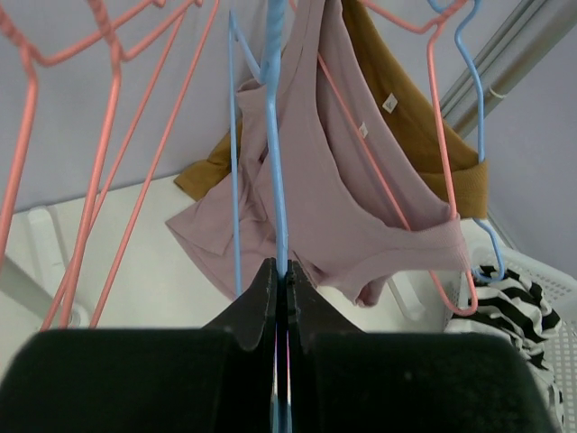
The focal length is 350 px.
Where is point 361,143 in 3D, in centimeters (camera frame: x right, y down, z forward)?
(7.1, -7.5, 34.8)

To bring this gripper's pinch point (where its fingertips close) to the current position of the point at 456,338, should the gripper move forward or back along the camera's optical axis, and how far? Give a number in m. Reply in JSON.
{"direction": "back", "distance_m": 0.115}

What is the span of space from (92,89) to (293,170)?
0.26m

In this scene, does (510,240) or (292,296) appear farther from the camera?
(510,240)

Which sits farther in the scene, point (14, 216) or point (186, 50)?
point (14, 216)

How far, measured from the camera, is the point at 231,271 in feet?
1.87

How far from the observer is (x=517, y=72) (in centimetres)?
34.9

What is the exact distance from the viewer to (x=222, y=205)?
609mm

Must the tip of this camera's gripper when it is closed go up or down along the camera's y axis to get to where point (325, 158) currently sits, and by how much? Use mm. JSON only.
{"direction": "up", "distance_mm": 88}

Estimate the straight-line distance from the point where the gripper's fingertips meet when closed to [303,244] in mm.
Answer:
361

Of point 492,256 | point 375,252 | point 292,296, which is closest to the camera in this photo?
point 292,296

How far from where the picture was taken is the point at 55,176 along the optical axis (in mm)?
509

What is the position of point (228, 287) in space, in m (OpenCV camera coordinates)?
(-0.097, 0.107, 0.559)

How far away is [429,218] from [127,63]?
37.1 cm

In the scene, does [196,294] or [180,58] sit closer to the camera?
[180,58]

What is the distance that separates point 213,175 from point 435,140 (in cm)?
41.8

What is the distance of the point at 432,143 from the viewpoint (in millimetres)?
314

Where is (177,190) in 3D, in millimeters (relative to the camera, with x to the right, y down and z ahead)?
(-198, -51, 618)

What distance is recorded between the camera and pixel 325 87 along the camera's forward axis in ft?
1.20

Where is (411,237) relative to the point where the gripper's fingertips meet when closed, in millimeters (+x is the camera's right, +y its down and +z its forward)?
(108, -4, 156)

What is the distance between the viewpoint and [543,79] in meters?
0.66

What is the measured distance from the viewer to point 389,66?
320mm

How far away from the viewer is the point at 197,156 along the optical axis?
2.042ft

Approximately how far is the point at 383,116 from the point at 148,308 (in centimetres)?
42.0

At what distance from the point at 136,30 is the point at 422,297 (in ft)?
1.94

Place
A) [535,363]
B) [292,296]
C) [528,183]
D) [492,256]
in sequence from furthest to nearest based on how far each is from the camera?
[528,183], [492,256], [535,363], [292,296]

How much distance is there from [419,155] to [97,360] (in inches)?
13.20
